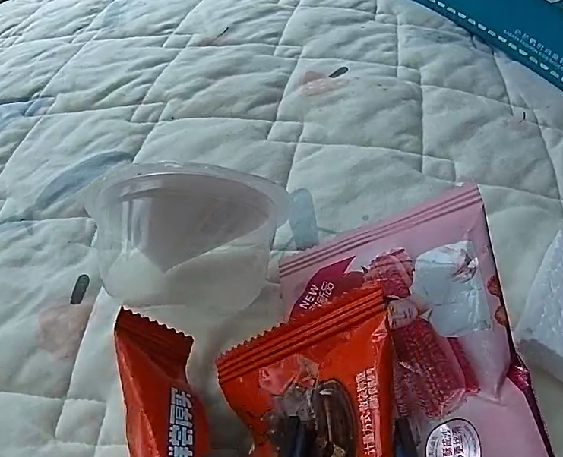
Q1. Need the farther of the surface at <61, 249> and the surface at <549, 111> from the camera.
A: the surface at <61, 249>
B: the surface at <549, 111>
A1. B

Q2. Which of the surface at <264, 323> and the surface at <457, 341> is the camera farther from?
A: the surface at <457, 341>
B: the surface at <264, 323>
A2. B

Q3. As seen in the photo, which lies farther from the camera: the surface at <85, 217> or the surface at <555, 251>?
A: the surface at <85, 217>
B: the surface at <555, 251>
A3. A

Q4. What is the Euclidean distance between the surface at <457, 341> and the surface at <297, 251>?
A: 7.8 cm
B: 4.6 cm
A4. A

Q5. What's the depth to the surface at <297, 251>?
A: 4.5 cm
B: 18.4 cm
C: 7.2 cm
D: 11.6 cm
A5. B

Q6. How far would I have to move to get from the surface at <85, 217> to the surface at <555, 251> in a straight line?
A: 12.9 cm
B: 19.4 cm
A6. B

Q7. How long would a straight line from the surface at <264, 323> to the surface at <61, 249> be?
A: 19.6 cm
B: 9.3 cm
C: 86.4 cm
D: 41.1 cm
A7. B

